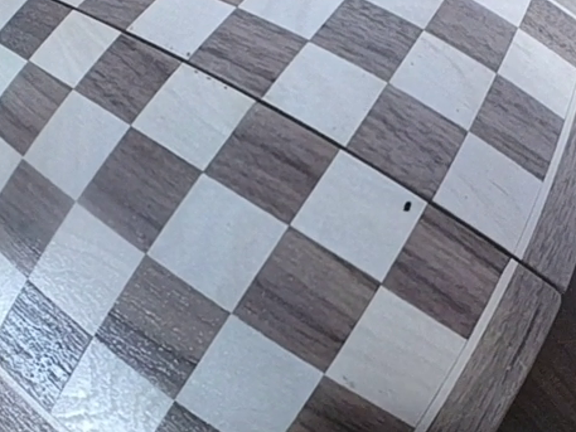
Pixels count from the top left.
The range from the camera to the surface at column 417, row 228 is 120 mm.
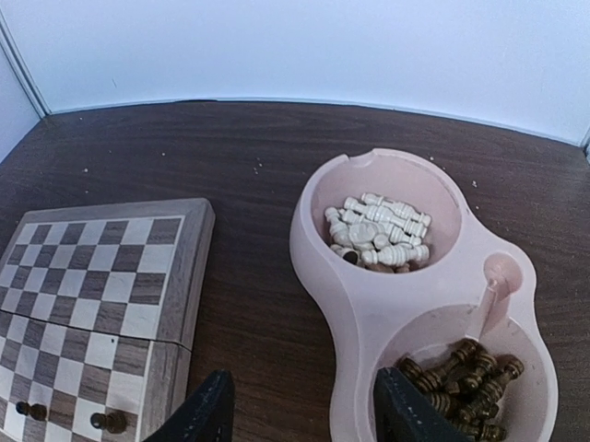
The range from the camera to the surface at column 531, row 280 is 182 mm.
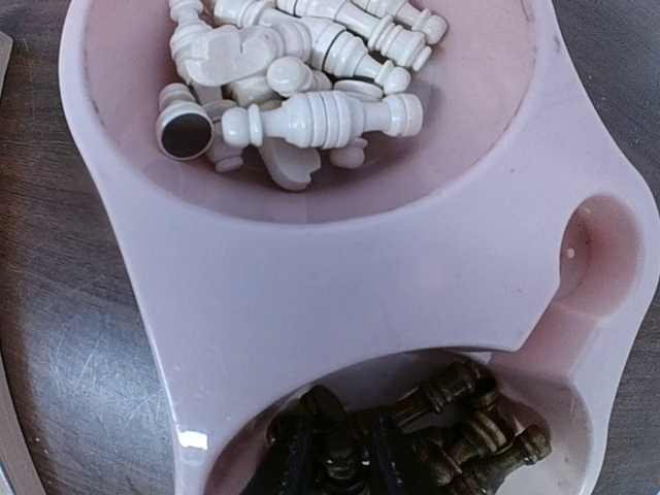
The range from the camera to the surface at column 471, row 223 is 71 mm.
